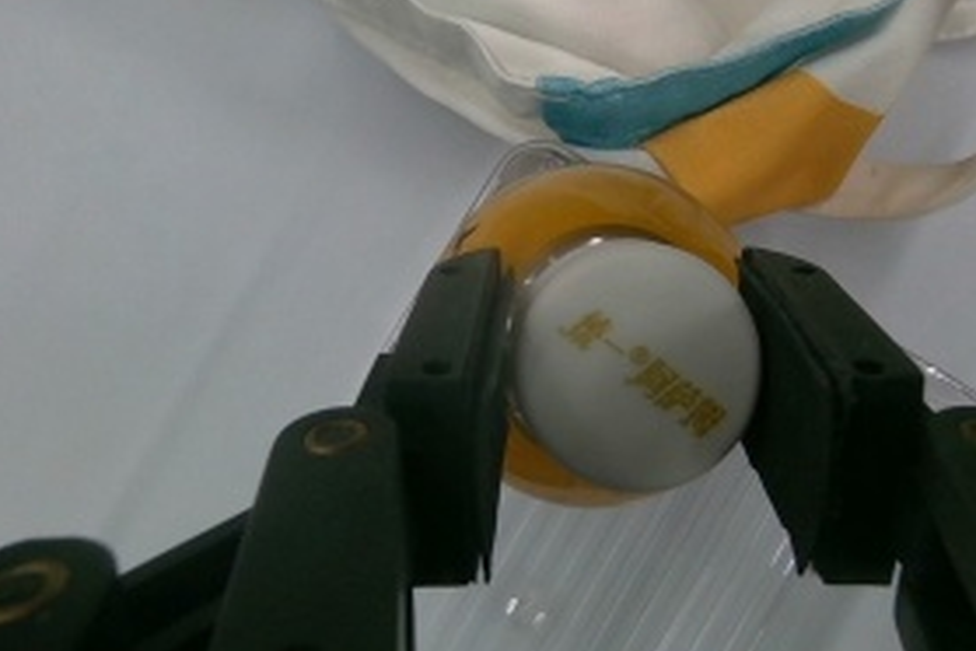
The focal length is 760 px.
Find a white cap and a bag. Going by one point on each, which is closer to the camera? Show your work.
White cap: pixel (638, 344), depth: about 9.0 cm
Bag: pixel (669, 5), depth: about 19.4 cm
Compare the depths: 9.0 < 19.4
Closer to the camera: white cap
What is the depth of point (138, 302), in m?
0.249
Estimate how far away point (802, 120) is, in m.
0.179
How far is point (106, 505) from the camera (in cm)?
24.9
